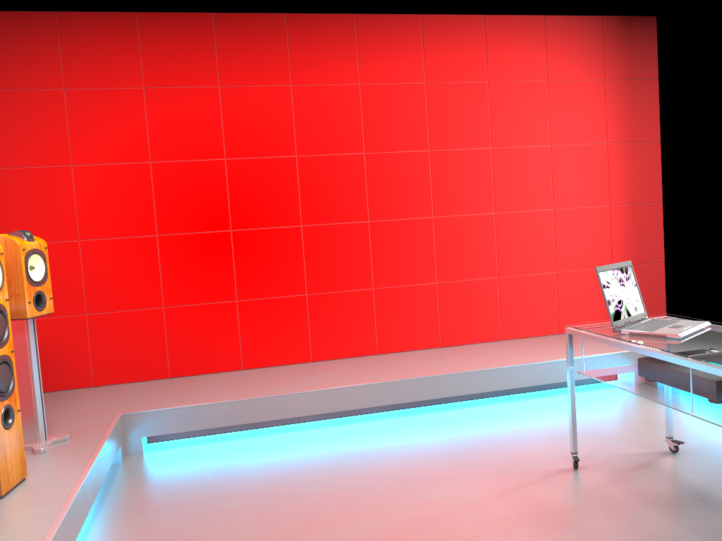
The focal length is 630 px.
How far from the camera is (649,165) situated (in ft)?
16.8

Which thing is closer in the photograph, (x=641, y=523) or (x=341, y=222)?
(x=641, y=523)

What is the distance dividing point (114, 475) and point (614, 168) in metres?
4.22

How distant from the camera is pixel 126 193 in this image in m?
4.23

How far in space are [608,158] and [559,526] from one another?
343 centimetres

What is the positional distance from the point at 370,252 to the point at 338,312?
50 cm

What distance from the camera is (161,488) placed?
3.07 meters

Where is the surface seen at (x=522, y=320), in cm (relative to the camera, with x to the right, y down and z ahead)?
(128, 39, 493)

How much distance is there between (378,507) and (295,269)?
2157 mm

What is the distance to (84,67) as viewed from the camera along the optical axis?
414 cm

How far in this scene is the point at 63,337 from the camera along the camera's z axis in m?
4.20

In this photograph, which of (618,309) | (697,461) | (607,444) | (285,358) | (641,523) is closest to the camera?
(641,523)

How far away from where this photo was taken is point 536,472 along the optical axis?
2961 mm

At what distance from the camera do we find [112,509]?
2.87 meters

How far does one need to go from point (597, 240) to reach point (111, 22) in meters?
3.93

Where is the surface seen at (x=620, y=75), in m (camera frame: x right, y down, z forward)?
(2.07, -1.56, 5.00)

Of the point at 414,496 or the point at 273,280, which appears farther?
the point at 273,280

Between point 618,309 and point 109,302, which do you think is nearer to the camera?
point 618,309

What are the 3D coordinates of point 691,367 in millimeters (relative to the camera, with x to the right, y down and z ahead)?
(1142, 335, 2161)

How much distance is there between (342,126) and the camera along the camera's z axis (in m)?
4.53

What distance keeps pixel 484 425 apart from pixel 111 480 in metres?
2.07

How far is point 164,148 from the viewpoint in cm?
427

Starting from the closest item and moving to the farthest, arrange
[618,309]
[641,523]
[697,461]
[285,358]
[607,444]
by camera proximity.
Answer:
[641,523]
[618,309]
[697,461]
[607,444]
[285,358]
